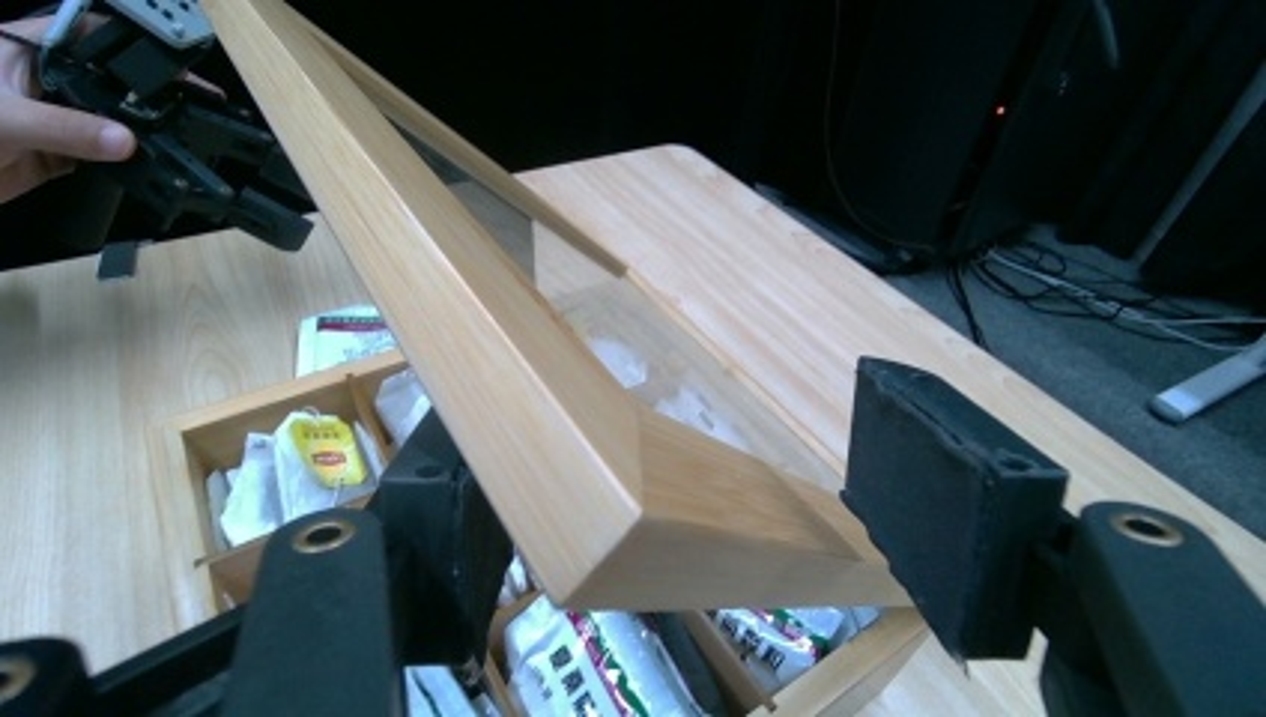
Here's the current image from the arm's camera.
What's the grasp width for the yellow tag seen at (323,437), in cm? About 2.1 cm, judging by the image.
